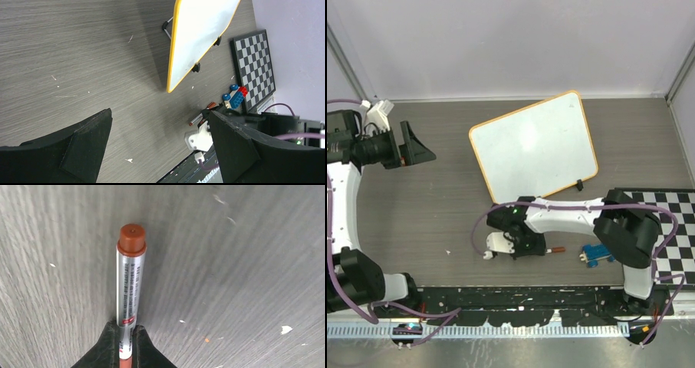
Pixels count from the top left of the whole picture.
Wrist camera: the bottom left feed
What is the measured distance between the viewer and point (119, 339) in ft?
0.36

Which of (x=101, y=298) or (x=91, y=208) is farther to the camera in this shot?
(x=101, y=298)

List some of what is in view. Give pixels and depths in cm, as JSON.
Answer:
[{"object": "marker", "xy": [130, 281], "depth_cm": 10.4}]

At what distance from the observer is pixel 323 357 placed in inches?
7.45

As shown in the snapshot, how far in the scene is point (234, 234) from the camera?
0.10 metres

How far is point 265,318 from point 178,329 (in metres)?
0.05

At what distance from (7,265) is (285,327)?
15.3cm

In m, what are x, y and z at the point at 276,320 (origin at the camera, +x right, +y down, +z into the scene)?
(0.064, 0.025, 0.149)

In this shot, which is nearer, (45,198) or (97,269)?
(45,198)

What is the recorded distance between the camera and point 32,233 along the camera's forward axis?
0.311 feet

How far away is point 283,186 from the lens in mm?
87

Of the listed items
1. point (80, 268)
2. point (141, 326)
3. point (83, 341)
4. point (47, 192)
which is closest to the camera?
point (47, 192)

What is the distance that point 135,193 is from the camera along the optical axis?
0.09 m

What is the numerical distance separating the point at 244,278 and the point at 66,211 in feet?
0.27

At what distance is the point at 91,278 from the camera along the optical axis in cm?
11.6

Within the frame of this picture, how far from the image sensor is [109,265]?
0.361 feet

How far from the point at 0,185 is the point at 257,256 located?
0.10 meters

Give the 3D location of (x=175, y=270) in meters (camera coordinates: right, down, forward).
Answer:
(0.005, -0.003, 0.114)
